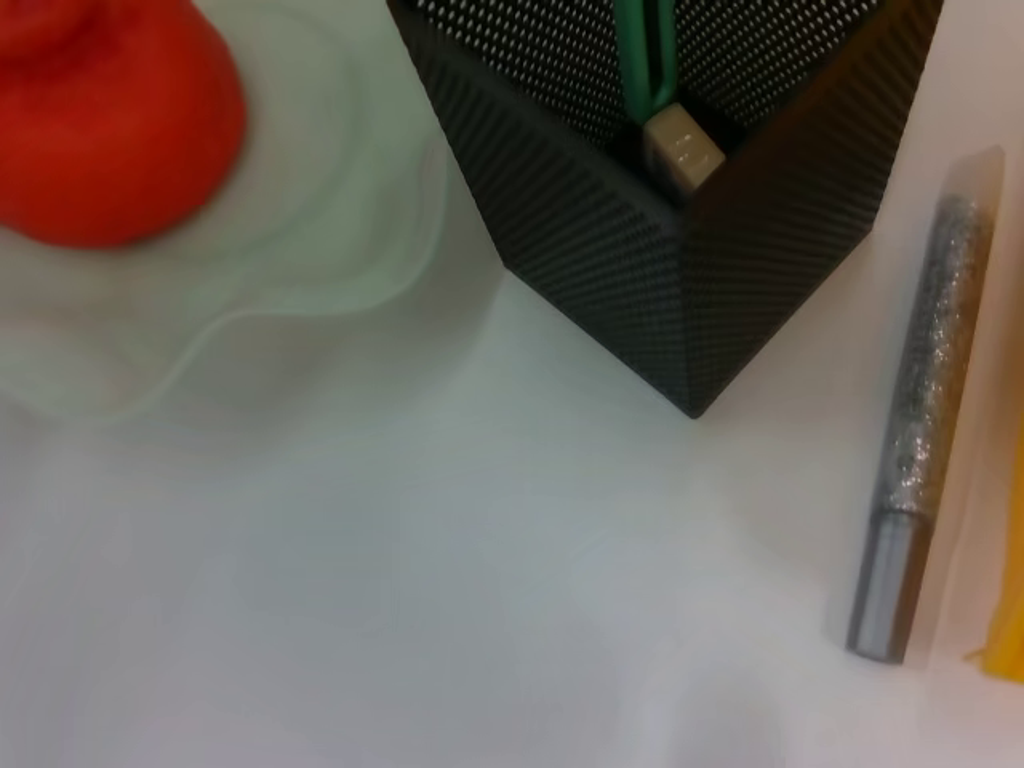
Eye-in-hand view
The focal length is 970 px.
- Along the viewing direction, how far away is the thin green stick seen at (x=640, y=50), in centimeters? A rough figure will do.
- About 23 centimeters.
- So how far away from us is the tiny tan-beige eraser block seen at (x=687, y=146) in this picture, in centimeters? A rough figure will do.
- About 25 centimeters.
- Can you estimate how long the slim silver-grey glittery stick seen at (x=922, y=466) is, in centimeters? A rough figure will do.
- About 13 centimeters.
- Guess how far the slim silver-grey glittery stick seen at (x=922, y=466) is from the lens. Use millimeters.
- About 228 millimeters.
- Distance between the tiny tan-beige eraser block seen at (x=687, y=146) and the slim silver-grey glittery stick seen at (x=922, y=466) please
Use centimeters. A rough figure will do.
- About 10 centimeters.
